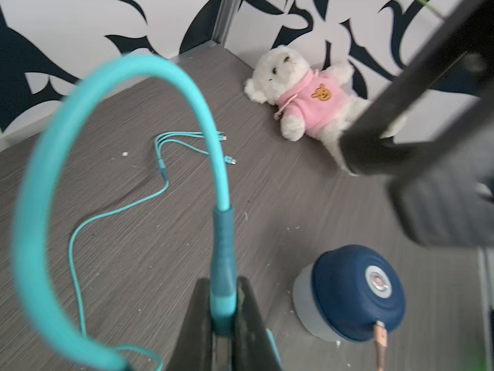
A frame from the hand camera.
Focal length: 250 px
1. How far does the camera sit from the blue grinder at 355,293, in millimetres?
260 mm
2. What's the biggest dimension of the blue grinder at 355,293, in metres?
0.126 m
